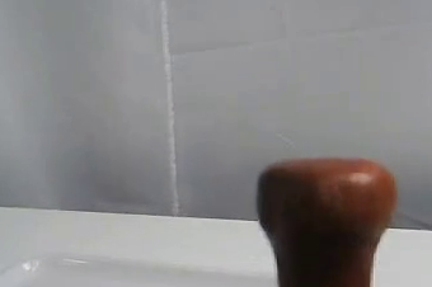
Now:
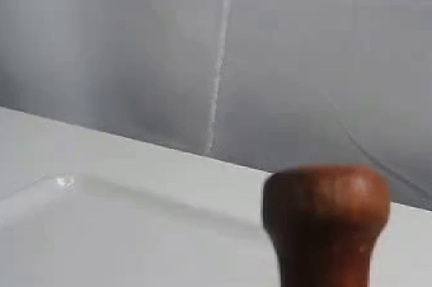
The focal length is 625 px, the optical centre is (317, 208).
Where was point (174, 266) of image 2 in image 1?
out of view
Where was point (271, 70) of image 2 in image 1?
[222, 121]
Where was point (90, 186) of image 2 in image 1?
[57, 264]
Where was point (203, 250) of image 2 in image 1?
out of view
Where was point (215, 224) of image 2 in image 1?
[186, 279]
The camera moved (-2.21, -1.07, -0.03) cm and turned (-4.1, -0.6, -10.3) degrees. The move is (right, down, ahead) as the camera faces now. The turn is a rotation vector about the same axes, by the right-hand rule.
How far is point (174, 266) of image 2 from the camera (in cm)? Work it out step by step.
In image 1: out of view, so can't triangulate
Estimated depth: about 44.2 cm
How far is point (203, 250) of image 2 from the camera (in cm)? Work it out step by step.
In image 1: out of view, so can't triangulate
Estimated depth: about 46.5 cm
